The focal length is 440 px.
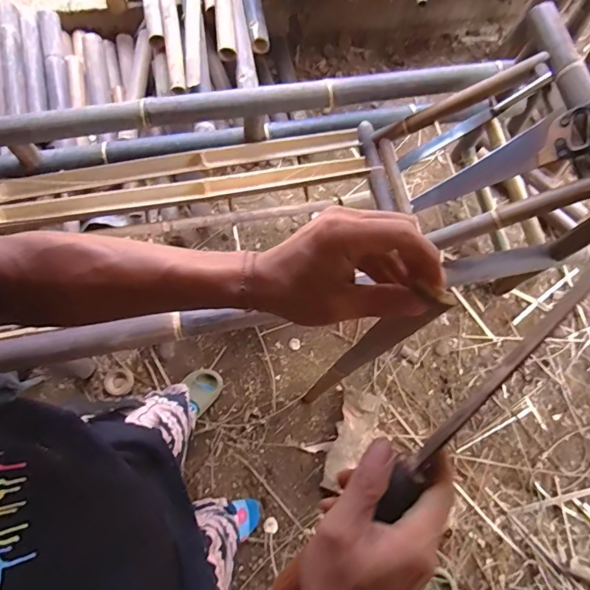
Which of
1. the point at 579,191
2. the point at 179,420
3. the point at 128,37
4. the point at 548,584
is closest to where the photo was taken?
the point at 179,420

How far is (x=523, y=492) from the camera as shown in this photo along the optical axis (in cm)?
132.5

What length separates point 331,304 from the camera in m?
0.292

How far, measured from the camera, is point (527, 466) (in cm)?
135.2

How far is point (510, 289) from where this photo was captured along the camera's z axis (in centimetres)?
147.6

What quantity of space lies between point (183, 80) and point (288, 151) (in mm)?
364

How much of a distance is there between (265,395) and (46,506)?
104.7 centimetres

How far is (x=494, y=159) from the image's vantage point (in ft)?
3.555

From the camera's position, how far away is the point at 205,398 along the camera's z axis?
4.372ft

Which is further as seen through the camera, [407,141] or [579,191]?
[407,141]

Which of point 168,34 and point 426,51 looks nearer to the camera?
point 168,34

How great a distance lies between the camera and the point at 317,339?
1419mm

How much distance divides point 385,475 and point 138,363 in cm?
121.6

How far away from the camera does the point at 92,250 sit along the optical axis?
33.1 cm

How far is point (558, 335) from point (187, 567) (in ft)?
4.627

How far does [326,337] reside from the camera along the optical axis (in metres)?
1.418

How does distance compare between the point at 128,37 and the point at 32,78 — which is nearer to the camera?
the point at 32,78

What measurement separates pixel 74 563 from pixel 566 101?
124.8cm

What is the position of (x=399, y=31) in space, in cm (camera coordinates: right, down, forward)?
(42.0, -105.9, 169.7)

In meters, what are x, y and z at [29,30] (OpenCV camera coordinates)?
(-0.852, -0.850, 1.387)

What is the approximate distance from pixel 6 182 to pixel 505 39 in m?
1.875

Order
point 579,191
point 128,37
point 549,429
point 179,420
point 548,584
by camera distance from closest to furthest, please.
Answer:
1. point 179,420
2. point 579,191
3. point 548,584
4. point 549,429
5. point 128,37

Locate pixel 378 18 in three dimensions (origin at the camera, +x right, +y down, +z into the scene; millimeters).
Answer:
(332, -1101, 1680)
